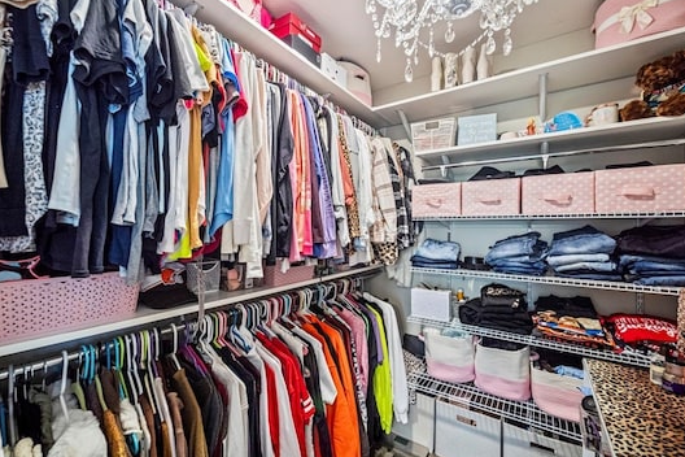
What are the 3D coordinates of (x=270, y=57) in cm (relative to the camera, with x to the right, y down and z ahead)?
(-33, -77, 131)

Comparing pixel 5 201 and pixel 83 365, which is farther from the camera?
pixel 83 365

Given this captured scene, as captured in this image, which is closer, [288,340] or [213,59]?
[213,59]

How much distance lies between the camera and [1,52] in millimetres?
557

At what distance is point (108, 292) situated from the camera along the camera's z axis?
2.80 feet

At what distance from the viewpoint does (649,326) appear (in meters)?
1.31

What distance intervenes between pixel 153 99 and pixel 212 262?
63cm

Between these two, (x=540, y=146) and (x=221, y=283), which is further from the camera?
(x=540, y=146)

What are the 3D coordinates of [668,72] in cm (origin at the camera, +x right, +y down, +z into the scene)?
(128, -62, 121)

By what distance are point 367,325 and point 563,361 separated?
3.14 feet

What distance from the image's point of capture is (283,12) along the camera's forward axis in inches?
58.1

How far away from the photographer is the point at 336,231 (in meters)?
1.34

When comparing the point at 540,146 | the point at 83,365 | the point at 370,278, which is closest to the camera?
the point at 83,365

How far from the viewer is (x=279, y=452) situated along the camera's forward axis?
3.54ft

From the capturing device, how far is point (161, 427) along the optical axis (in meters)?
0.81

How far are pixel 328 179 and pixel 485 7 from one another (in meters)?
0.81

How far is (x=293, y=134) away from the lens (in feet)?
3.85

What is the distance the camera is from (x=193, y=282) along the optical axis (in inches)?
44.4

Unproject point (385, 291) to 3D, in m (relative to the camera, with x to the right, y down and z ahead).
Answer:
(0.32, 0.47, 2.25)

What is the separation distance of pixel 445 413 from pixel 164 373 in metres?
1.57

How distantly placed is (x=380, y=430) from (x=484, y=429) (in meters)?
0.60

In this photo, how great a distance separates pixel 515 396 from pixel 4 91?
213 cm

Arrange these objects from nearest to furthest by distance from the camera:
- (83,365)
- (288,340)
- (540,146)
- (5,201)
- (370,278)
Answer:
(5,201), (83,365), (288,340), (540,146), (370,278)
